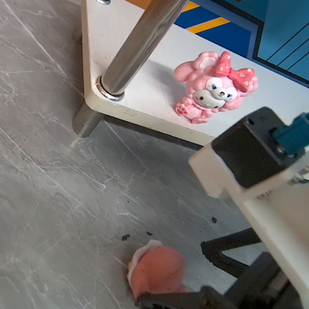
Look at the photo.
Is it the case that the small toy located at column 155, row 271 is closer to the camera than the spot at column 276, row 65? yes
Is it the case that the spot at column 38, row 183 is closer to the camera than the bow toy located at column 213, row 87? yes
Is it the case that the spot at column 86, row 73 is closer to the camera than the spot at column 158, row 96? yes
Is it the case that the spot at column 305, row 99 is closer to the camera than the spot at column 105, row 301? no
